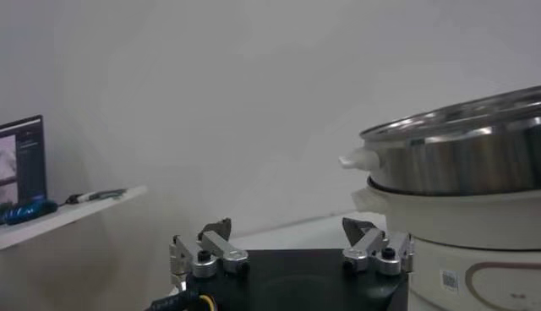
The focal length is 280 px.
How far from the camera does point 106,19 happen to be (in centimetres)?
75.6

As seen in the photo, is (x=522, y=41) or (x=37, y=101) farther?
(x=37, y=101)

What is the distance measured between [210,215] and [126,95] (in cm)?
40.8

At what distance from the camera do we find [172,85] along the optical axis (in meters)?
0.76

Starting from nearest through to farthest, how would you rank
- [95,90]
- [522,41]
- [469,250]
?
[469,250], [522,41], [95,90]

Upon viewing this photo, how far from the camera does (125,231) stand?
32.11 inches

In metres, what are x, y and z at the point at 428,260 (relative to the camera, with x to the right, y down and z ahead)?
(0.180, 0.118, 0.318)

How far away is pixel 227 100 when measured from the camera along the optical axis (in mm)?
749

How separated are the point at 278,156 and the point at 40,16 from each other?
773 millimetres

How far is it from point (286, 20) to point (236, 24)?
5.15 inches

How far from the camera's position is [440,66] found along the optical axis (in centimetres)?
68.0

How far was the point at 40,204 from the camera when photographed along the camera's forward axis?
1.698 ft

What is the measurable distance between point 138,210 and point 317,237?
52.3 cm

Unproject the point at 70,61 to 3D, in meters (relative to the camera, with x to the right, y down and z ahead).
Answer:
(-0.573, -0.274, 0.777)

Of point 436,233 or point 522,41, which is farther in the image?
point 522,41

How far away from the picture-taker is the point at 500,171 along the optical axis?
0.804 ft

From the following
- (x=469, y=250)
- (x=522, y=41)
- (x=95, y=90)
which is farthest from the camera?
(x=95, y=90)

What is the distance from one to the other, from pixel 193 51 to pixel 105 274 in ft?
2.32

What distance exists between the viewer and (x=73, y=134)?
2.620ft

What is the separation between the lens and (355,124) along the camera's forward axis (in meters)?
0.72

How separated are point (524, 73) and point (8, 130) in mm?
1311

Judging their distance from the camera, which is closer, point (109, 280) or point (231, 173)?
point (231, 173)

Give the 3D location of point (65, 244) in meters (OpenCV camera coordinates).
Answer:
(-0.630, 0.262, 0.834)
